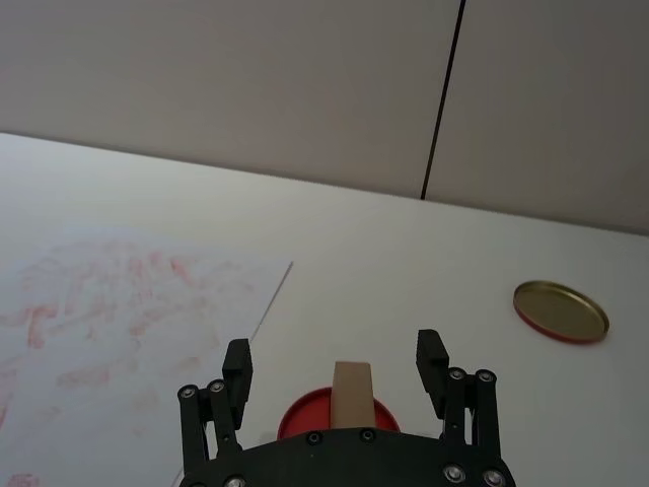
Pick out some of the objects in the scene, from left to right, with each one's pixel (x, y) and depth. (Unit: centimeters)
1. white paper sheet: [100, 333]; 26.0 cm
2. red round lid: [310, 411]; 21.6 cm
3. gold jar lid: [557, 310]; 31.6 cm

